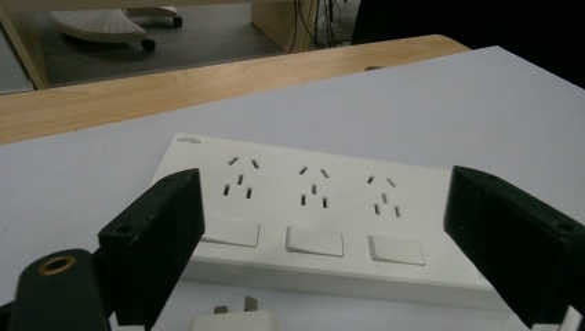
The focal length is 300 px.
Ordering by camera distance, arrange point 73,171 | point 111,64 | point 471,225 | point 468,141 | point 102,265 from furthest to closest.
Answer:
point 111,64 → point 468,141 → point 73,171 → point 471,225 → point 102,265

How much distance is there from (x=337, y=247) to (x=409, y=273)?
0.124 feet

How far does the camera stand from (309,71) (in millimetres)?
378

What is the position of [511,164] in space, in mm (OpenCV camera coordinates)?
(198, -1, 270)

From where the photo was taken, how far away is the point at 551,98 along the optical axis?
38.4 centimetres

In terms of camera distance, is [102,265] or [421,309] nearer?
[102,265]

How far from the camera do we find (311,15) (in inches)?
58.47

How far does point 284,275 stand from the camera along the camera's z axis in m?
0.147

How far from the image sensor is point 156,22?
1.795 m

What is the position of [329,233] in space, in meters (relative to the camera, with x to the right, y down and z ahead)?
(0.019, 0.036, 0.157)

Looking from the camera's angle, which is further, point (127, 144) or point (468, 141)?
point (468, 141)

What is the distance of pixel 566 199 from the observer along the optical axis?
0.249 m

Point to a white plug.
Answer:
(233, 317)

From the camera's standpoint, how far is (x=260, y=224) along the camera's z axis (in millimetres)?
156

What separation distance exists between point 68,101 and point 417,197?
0.302 meters

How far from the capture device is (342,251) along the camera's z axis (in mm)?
152

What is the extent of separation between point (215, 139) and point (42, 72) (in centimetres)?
138.3

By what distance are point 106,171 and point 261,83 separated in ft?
0.638
